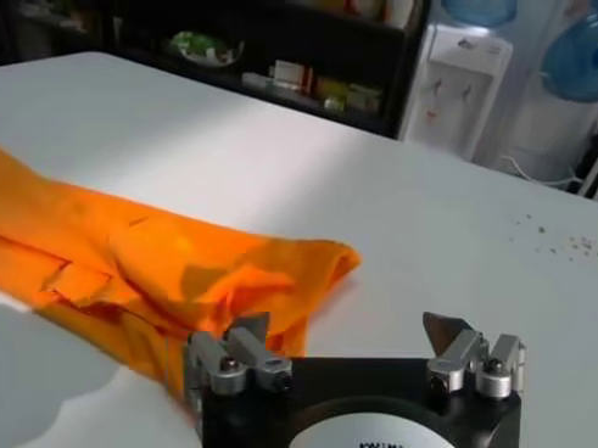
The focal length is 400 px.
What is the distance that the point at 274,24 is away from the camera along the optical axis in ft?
6.268

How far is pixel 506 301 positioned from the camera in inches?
14.52

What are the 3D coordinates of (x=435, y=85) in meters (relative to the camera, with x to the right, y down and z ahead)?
(0.504, -0.509, 1.434)

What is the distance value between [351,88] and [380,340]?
5.538 feet

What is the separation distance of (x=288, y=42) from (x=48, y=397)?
193.8 cm

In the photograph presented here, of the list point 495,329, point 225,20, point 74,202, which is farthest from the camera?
point 225,20

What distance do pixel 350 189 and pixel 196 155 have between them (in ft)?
0.667

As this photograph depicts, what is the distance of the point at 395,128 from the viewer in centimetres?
164.3

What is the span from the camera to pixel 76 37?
7.177 feet

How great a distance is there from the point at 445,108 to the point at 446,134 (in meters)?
0.103

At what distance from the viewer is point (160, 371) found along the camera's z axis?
26.9 centimetres

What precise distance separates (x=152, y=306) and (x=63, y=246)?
0.100m

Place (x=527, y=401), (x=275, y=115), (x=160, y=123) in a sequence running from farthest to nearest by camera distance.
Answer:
(x=275, y=115) → (x=160, y=123) → (x=527, y=401)

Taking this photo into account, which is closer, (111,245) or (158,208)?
(111,245)

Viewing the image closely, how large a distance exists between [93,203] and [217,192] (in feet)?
0.411

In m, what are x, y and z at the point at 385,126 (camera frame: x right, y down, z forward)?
(0.364, -0.410, 1.647)

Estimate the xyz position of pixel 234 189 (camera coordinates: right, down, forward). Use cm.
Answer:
(-7.4, -4.0, 47.2)

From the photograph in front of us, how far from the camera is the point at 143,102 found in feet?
2.130

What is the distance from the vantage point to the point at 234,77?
6.323ft

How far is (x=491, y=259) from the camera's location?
420mm

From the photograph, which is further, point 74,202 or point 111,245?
point 74,202

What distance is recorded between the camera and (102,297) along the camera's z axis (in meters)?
0.306

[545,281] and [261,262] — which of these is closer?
[261,262]
